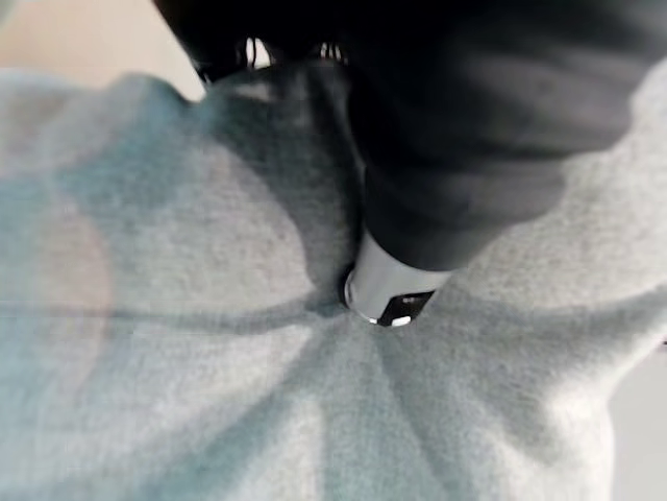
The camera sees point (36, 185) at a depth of 84 mm.
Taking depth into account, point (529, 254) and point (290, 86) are 75 mm apart.
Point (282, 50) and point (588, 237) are 93 mm apart.
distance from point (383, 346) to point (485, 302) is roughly 33 mm
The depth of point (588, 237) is 84 mm.
